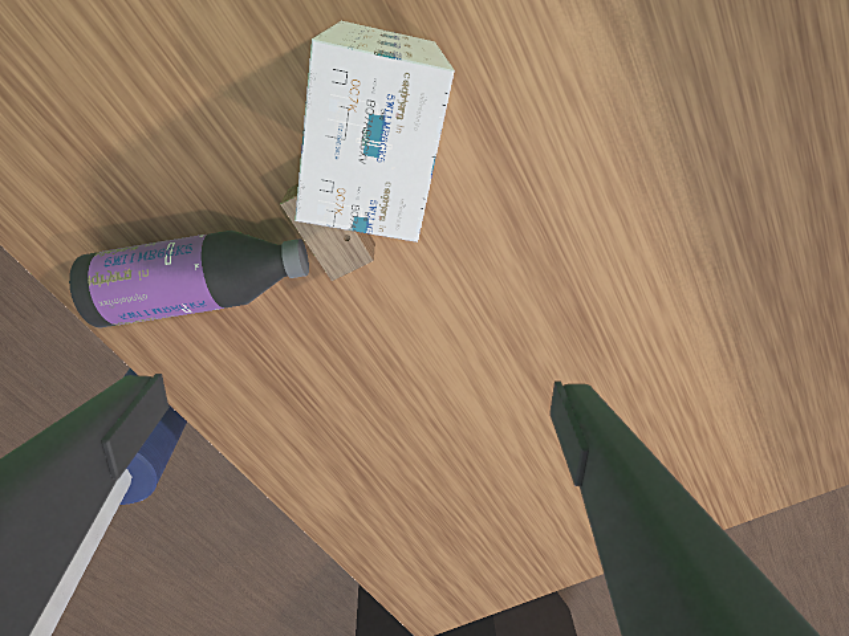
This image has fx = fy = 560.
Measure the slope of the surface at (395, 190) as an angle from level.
0 degrees
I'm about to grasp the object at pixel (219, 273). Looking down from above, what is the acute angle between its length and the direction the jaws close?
10 degrees
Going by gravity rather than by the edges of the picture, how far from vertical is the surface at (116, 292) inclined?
74 degrees
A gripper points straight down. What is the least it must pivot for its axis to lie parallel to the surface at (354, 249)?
89 degrees
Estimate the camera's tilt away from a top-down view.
31 degrees
